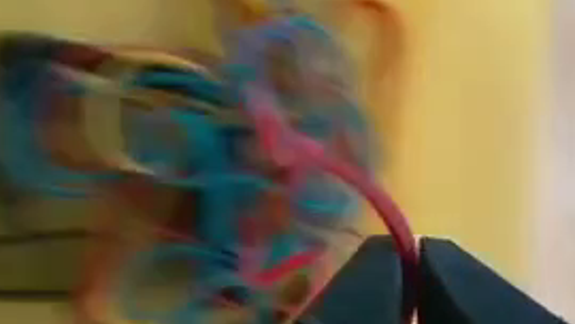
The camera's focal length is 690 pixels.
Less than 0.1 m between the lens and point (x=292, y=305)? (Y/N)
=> N
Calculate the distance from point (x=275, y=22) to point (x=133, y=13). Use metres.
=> About 0.052 m
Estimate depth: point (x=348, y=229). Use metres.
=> About 0.260 m
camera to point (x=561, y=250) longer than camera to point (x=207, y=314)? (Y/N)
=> Y
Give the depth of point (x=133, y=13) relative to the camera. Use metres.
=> About 0.259 m
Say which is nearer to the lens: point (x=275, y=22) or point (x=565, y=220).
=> Point (x=275, y=22)
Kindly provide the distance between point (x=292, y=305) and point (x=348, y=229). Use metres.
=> About 0.035 m
